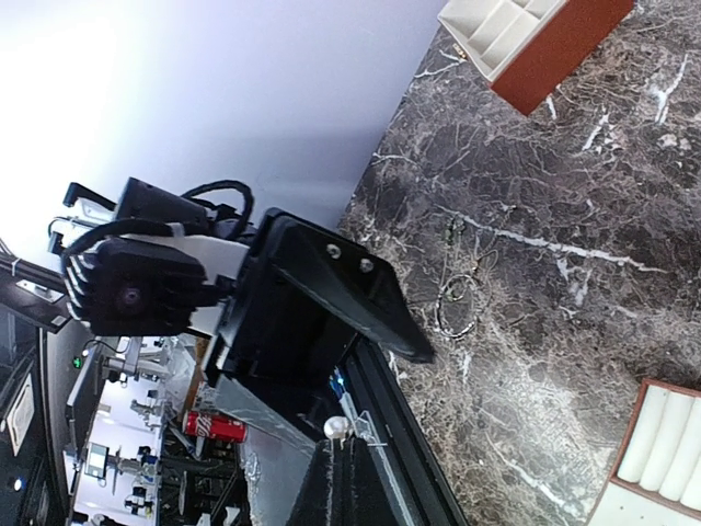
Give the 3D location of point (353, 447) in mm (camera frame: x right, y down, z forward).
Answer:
(3, 46, 86)

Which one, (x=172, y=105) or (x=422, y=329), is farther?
(x=172, y=105)

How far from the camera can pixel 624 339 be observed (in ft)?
0.638

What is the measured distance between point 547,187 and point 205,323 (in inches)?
11.43

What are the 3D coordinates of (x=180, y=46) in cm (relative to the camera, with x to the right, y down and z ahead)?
(-27.7, -37.5, 53.5)

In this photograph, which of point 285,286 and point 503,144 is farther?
point 503,144

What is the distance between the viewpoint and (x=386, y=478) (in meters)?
0.349

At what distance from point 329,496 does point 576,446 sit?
0.222 metres

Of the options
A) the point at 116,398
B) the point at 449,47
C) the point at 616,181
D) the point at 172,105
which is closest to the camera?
the point at 616,181

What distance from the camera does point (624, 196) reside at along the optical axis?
0.719 feet

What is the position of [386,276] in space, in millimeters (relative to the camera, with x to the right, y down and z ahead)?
(22, 6, 182)

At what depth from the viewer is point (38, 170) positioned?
552 millimetres

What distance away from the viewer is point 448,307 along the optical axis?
0.368 metres

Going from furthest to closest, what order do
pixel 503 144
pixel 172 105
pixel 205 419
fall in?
pixel 205 419, pixel 172 105, pixel 503 144

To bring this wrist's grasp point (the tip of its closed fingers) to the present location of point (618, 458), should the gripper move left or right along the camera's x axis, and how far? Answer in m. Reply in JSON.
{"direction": "right", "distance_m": 0.159}

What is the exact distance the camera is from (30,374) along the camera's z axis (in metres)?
2.693

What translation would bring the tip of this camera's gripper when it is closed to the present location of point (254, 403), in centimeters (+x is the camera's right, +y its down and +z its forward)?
(-3.9, 1.0, 6.3)

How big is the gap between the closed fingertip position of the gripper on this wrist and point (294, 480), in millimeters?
527

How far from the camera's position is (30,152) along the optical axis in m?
0.533

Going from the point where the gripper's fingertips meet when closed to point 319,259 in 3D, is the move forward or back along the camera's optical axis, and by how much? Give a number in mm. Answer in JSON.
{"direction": "forward", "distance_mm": 58}

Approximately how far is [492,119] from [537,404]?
1.001 ft

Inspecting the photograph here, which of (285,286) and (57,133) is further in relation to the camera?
(57,133)

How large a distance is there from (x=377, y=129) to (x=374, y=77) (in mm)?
102

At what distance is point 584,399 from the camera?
20.7 cm

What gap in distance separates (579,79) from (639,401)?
11.19 inches

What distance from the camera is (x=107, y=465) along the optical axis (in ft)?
7.923

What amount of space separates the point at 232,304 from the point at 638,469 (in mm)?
242
